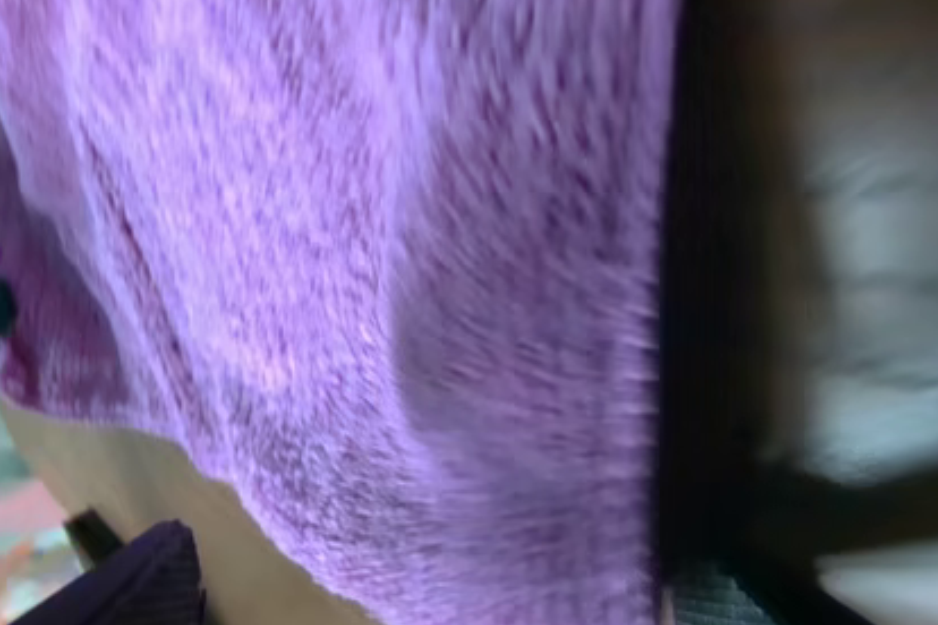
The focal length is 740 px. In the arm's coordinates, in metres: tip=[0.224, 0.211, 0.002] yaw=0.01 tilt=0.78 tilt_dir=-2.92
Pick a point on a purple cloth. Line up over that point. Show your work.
Purple cloth: pixel (322, 98)
Where the gripper would land: (520, 502)
Gap right in the image ~ -0.048 m
Gap up in the image ~ 0.046 m
Image right, in the arm's axes = (cos(yaw), sin(yaw)) = (cos(0.01), sin(0.01)) = (1.000, 0.010)
Image up, in the arm's axes = (-sin(yaw), cos(yaw)) = (-0.010, 1.000)
Move = gap right * image right + gap up * image up = -0.048 * (1.000, 0.010) + 0.046 * (-0.010, 1.000) = (-0.048, 0.046) m
Goal = tip + move = (0.224, 0.211) + (-0.048, 0.046) = (0.176, 0.257) m
Distance to move = sqrt((-0.048)**2 + 0.046**2) = 0.066 m
Lined up before the move (within 0.02 m)? 0.066 >= 0.02, so no
